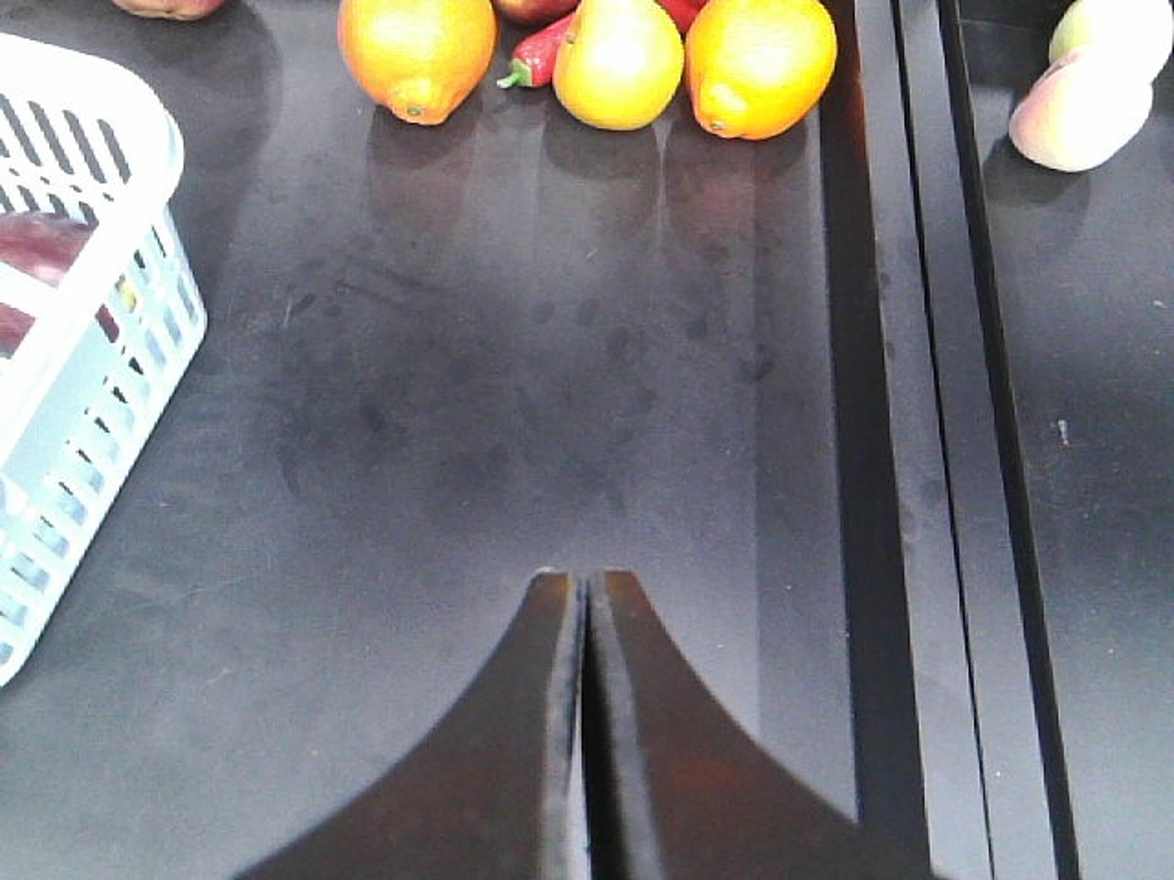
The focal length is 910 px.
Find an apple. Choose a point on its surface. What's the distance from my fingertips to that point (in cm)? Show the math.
Where the fingertips would meet: pixel (590, 633), depth ≈ 12.0 cm
Apple: pixel (1086, 109), depth ≈ 56.9 cm
Ahead = object depth - fingertip depth = 56.9 - 12.0 = 44.9 cm
Right of the fingertips ≈ 30.9 cm
Down from the fingertips ≈ -21.6 cm
Distance = sqrt(ahead^2 + right^2 + down^2) = sqrt(44.9^2 + 30.9^2 + (-21.6)^2) = 58.6 cm
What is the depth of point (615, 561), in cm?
46.2
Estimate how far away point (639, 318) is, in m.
0.533
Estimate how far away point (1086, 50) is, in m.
0.581
